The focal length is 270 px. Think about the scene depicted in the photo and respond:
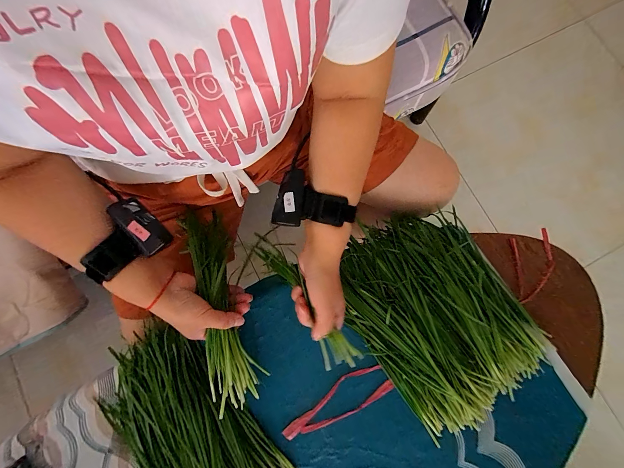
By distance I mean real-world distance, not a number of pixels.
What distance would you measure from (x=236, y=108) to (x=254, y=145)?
67 mm

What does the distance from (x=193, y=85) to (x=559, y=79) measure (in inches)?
66.11

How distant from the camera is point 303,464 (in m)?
0.408

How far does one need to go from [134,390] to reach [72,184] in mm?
311

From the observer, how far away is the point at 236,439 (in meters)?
0.392

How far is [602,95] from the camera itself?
3.708ft

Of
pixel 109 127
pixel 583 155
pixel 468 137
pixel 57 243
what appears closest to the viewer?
pixel 109 127

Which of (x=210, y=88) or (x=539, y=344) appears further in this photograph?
(x=539, y=344)

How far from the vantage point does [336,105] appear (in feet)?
0.950

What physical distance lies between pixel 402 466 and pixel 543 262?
0.403m

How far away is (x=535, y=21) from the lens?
1.239 meters

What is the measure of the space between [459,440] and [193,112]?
55.7cm

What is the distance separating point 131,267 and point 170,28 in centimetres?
25.2

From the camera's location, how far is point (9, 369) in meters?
0.831

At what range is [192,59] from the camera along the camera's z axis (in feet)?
0.578

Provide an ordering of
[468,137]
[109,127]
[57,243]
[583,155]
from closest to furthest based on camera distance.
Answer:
[109,127] < [57,243] < [583,155] < [468,137]

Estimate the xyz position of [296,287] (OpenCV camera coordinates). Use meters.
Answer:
(-0.022, 0.076, 0.381)

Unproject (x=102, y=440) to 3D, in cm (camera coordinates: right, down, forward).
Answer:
(-31.9, 31.3, 40.9)

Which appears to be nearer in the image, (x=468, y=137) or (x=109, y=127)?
(x=109, y=127)

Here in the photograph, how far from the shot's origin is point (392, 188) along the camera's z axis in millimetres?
485

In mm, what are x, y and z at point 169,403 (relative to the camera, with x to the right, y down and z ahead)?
(-207, 246, 390)

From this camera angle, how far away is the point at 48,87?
0.491 ft

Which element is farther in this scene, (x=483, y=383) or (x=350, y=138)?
(x=483, y=383)
